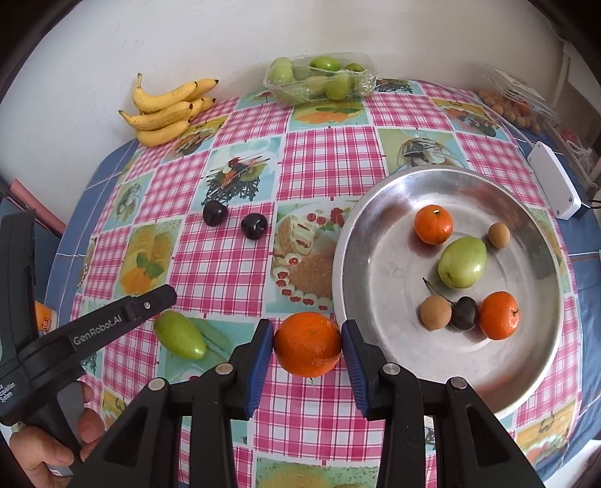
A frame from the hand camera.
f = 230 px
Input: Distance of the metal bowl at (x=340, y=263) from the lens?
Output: 6.7 inches
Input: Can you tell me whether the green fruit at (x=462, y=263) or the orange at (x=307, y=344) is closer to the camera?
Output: The orange
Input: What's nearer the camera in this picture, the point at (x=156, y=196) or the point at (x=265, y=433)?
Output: The point at (x=265, y=433)
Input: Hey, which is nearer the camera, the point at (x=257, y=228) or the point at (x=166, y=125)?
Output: The point at (x=257, y=228)
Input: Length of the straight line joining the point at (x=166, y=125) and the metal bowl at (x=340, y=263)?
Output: 18.5 inches
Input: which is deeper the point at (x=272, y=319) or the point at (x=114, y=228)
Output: The point at (x=114, y=228)
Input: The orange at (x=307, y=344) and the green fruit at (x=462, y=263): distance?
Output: 5.3 inches
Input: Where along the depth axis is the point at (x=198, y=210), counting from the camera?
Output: 10.6 inches
